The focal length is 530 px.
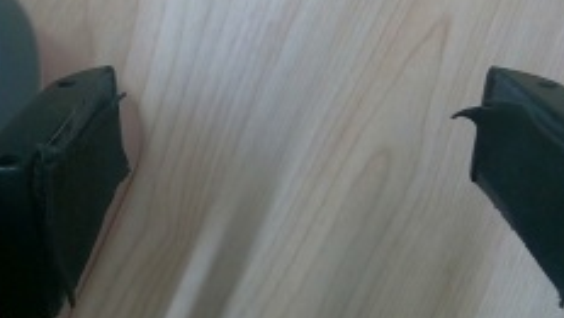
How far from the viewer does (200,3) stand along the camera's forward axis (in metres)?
0.20

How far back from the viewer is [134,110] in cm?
19.7

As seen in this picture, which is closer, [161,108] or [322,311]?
[322,311]

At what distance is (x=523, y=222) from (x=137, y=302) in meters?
0.14

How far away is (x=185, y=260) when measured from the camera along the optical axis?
0.609ft

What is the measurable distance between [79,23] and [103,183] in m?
0.14

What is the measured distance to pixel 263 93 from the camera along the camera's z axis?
187 mm

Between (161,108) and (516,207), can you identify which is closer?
(516,207)

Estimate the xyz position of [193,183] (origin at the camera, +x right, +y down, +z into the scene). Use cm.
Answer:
(-3.2, 0.8, 18.8)

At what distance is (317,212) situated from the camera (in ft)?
0.58

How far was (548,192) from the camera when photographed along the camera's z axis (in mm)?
87

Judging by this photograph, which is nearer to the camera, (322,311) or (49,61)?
(322,311)

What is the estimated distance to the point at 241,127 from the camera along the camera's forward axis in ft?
0.61

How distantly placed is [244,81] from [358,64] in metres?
0.04

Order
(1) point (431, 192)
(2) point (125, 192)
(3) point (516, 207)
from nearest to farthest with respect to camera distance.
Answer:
(3) point (516, 207), (1) point (431, 192), (2) point (125, 192)

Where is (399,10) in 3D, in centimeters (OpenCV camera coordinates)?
(4.1, -5.2, 18.1)

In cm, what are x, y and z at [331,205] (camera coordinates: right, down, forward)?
(1.6, 1.5, 17.8)

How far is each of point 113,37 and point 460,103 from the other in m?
0.13

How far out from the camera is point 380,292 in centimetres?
17.1

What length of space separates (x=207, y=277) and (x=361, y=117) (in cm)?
7.5

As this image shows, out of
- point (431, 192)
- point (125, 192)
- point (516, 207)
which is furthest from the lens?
point (125, 192)

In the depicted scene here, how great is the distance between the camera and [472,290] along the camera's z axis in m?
0.17

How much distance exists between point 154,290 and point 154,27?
0.10 meters
